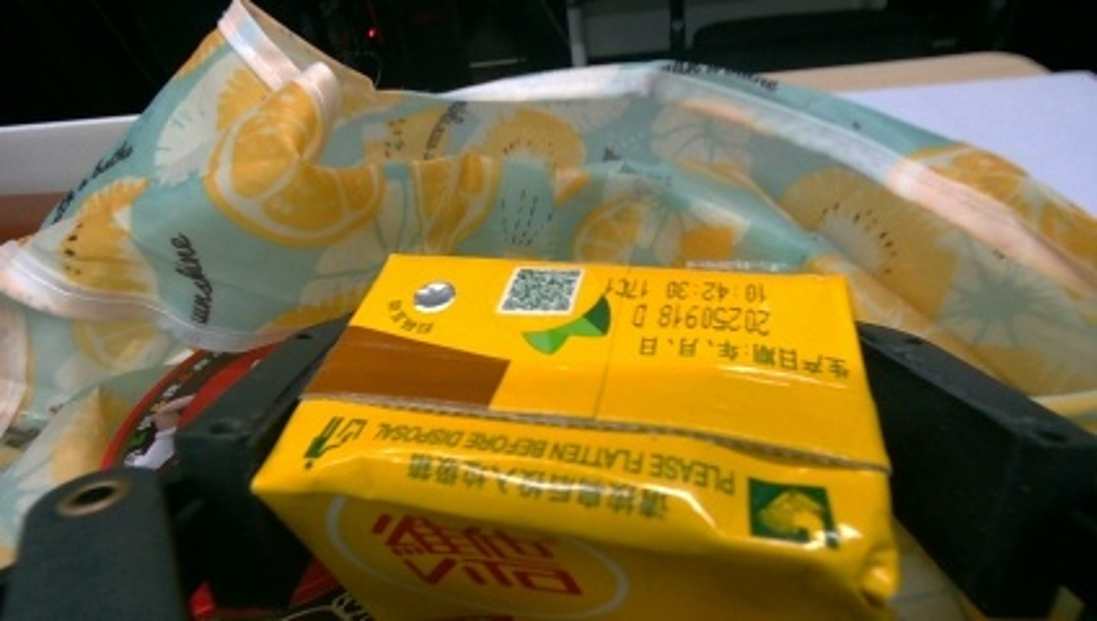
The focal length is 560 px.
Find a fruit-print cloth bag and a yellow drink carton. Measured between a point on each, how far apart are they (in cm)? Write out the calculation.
Fruit-print cloth bag: at (544, 166), depth ≈ 15.4 cm
Yellow drink carton: at (588, 428), depth ≈ 5.0 cm
Gap across the image ≈ 5.0 cm
Depth gap = 15.4 - 5.0 = 10.4 cm
Total distance = sqrt(gap across the image^2 + depth gap^2) = sqrt(5.0^2 + 10.4^2) = 11.5 cm
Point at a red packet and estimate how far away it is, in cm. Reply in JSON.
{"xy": [161, 420], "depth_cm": 10.8}
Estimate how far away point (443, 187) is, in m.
0.136
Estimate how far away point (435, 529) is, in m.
0.052
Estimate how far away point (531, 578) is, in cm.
5.3
